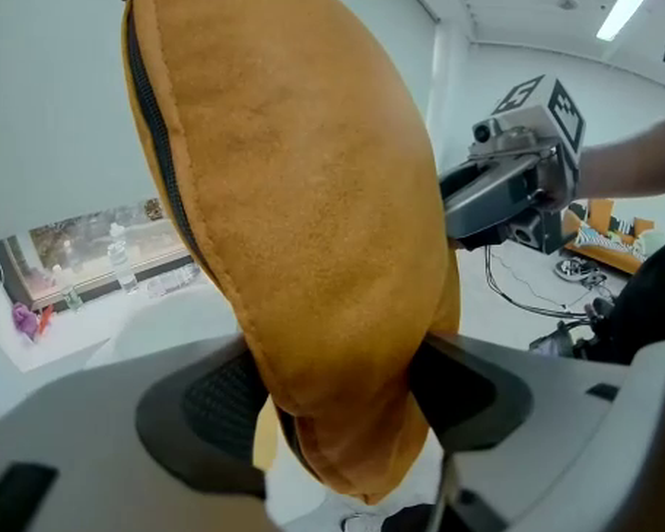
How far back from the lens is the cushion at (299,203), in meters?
Approximately 0.056 meters.
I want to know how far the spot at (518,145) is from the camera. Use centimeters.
Estimated at 12.6 centimeters.
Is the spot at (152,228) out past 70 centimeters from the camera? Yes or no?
yes
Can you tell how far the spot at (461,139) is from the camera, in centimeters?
I'd estimate 222.7 centimeters.
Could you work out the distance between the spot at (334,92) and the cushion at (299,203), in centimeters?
Around 3.8 centimeters, point to point.
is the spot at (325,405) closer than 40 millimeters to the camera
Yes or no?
no
